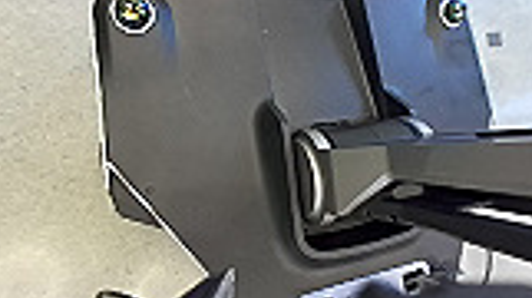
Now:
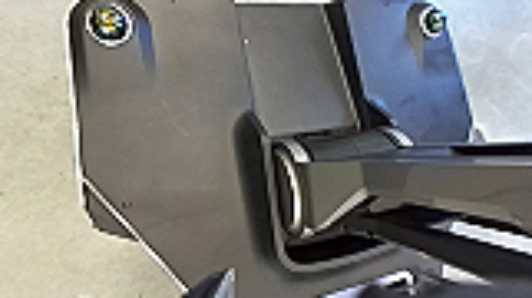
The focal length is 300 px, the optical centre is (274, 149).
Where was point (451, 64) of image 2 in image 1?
[470, 54]
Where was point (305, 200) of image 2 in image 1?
[326, 186]
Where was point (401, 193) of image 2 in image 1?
[429, 176]
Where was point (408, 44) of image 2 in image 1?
[427, 35]
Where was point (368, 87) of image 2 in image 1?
[386, 77]
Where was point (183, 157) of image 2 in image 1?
[204, 144]
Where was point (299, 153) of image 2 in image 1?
[319, 140]
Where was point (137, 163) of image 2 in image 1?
[159, 150]
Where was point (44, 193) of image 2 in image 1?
[65, 183]
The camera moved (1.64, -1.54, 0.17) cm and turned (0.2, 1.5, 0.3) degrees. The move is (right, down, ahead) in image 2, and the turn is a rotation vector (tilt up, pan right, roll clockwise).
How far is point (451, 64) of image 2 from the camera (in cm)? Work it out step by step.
Same point in image 1: (470, 54)
Lens distortion: small
Corrected for the turn = (470, 54) rotated by (-0.2, -1.5, -0.3) degrees = (458, 56)
Disparity in y = 56 - 64 = -8 px, too small to triangulate
Depth by eye ≈ 57.5 cm
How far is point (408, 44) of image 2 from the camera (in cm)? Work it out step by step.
Same point in image 1: (427, 35)
Lens distortion: small
Corrected for the turn = (427, 35) rotated by (-0.2, -1.5, -0.3) degrees = (416, 37)
Disparity in x = 416 - 408 = 8 px, too small to triangulate
Depth by eye ≈ 54.8 cm
